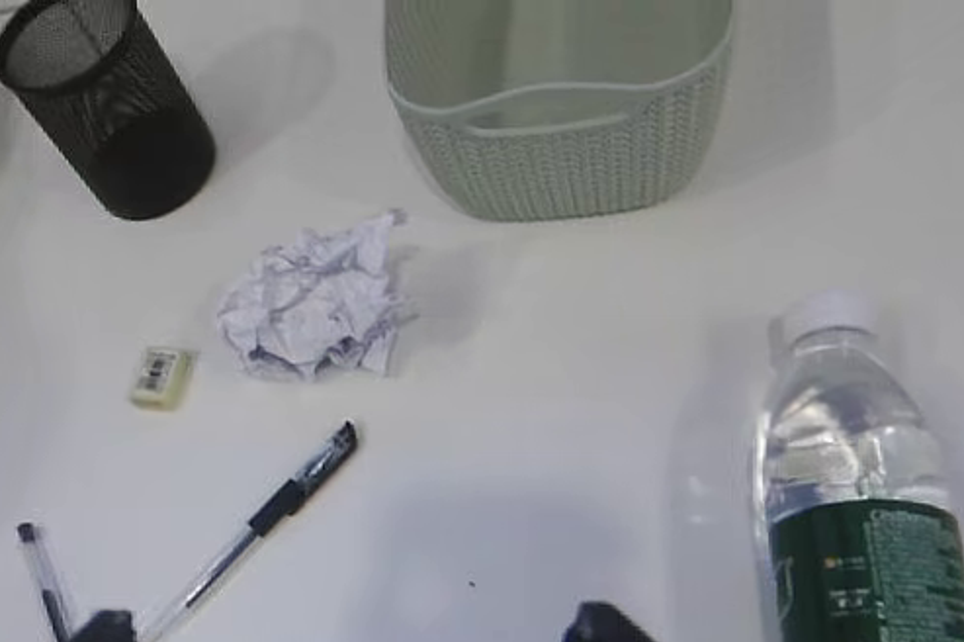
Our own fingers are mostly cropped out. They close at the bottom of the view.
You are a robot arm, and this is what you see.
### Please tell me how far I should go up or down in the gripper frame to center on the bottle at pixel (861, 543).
You'd move 3.6 inches down.

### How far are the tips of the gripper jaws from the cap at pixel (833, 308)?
Something like 12.7 inches.

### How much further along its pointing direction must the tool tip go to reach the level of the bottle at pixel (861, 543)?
6.7 inches more.

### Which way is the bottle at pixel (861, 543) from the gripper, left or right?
I'd say right.

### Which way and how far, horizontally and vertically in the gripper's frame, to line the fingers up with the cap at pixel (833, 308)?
It's 7.7 inches right and 1.5 inches down in the gripper's frame.

